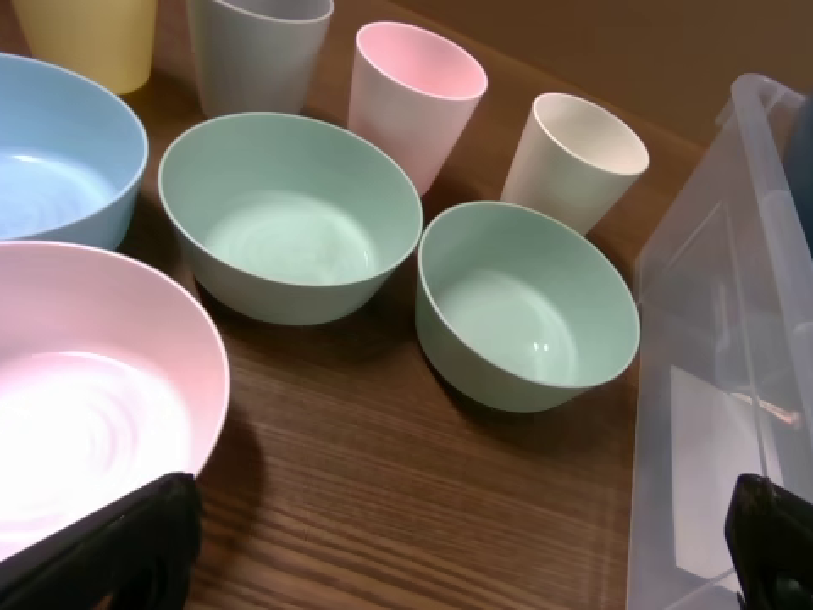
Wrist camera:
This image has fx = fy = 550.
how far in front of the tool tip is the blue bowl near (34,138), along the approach 21 centimetres
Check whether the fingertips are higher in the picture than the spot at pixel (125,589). yes
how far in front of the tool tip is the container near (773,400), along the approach 7 centimetres
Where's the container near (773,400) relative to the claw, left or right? right
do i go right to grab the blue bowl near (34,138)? no
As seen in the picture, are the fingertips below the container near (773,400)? yes
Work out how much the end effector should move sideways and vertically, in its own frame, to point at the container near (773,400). right by 10 centimetres; down by 3 centimetres
